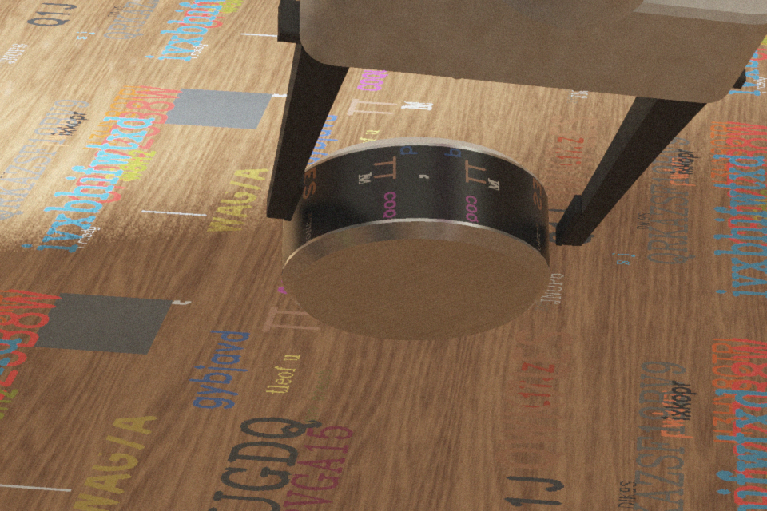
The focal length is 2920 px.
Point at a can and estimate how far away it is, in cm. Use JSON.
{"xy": [417, 239], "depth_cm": 88.9}
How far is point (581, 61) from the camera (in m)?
0.793
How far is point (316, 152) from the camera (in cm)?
151.2
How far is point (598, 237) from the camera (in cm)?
140.1
